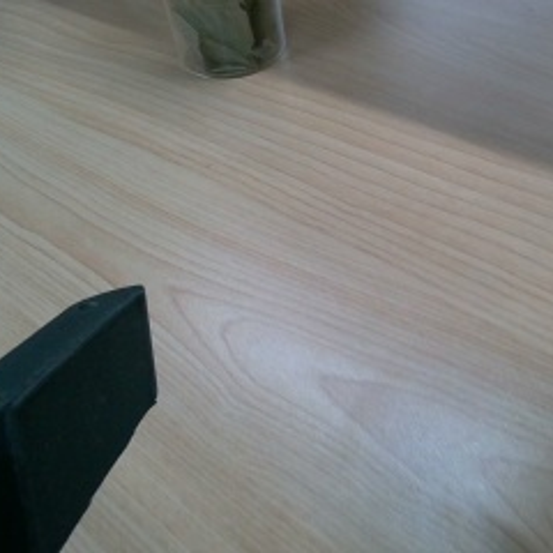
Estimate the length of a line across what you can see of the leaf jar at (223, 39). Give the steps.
True size: about 6.2 cm
Edges: (173, 39), (284, 39)
Apparent size = 284 - 173 = 111 px
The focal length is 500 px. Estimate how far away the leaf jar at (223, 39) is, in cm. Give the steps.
Distance from the camera = focal length * true size / apparent size = 500 * 6.2 / 111 = 27.9 cm
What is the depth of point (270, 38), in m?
0.285
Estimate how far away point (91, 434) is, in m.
0.069
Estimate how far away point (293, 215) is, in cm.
21.7
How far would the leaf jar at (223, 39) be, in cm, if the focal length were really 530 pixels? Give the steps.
Distance from the camera = focal length * true size / apparent size = 530 * 6.2 / 111 = 29.6 cm
